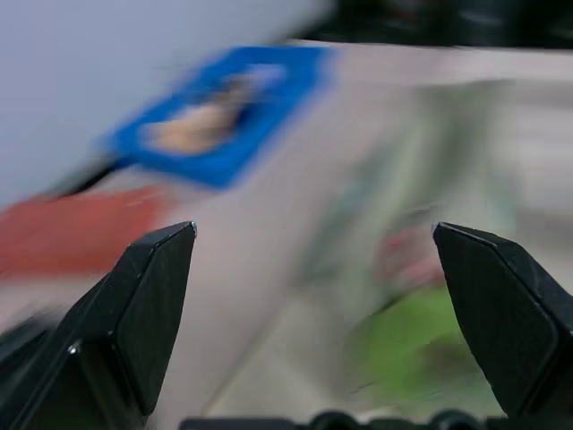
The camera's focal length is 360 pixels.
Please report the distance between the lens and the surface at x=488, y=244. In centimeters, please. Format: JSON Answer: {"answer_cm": 8.0}
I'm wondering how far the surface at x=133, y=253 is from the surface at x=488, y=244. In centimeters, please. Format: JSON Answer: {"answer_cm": 7.9}
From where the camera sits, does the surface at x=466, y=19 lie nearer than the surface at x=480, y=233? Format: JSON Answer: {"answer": false}
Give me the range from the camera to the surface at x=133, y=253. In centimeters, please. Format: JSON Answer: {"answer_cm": 7.5}
